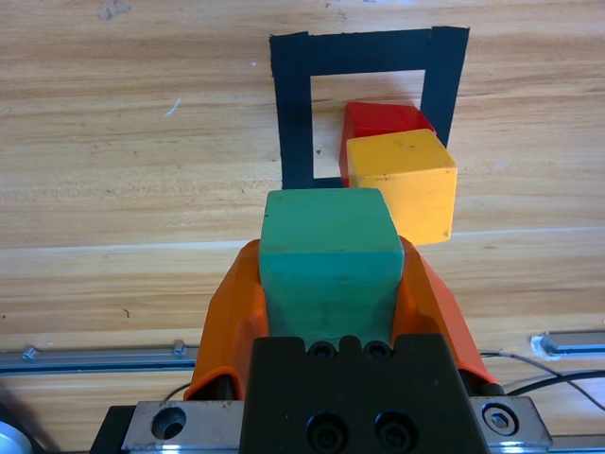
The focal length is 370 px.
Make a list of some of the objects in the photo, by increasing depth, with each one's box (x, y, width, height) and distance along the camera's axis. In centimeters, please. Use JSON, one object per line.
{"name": "yellow cube", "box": [347, 130, 111, 115], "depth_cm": 14.8}
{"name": "red cube", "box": [339, 102, 96, 85], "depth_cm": 18.8}
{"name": "black tape square", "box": [269, 26, 200, 163], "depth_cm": 19.5}
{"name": "metal rail", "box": [540, 331, 65, 26], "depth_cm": 32.1}
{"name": "metal rail", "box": [0, 340, 199, 35], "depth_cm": 32.4}

